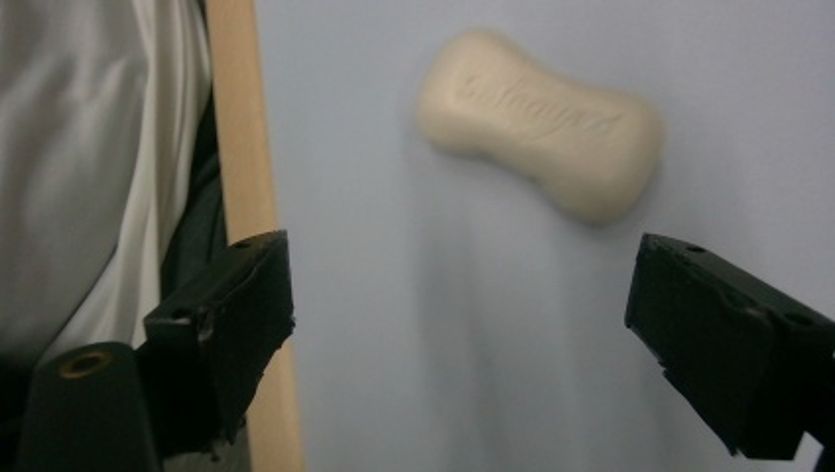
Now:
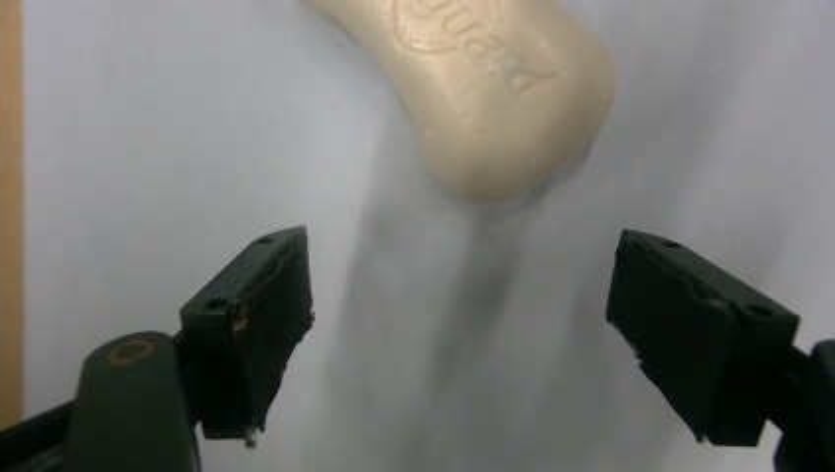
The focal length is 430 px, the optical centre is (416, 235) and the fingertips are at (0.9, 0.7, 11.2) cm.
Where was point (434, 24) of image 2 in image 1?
[539, 120]
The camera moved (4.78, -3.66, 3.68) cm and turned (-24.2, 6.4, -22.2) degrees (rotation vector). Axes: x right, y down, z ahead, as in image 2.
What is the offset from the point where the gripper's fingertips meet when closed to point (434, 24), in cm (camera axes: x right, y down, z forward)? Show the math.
Match in image 1: (539, 120)
Lens distortion: small
Without the rotation = (539, 120) rotated by (24.2, -6.4, 22.2) degrees = (587, -39)
Parallax in x = 587 − 434 = 153 px
Pixels from centre = 587 − 416 = 171 px
Depth = (focal length × move right − pixels from centre × move ahead) ÷ parallax = (430 × 4.78 − 171 × 3.68) ÷ 153 = (2055.4 − 629.28) ÷ 153 = 1426.12 ÷ 153 = 9.3 cm
Right of the camera = (x − centre x) × depth ÷ focal length = (434 − 416) × 9.3 ÷ 430 = 0.4 cm
Down from the camera = (y − centre y) × depth ÷ focal length = (24 − 235) × 9.3 ÷ 430 = -4.6 cm
Offset = (right, down, depth) − fingertips = (0.4, -4.6, 9.3) − (0.9, 0.7, 11.2) = (-0.5, -5.3, -1.9) cm
Between the fingers? no
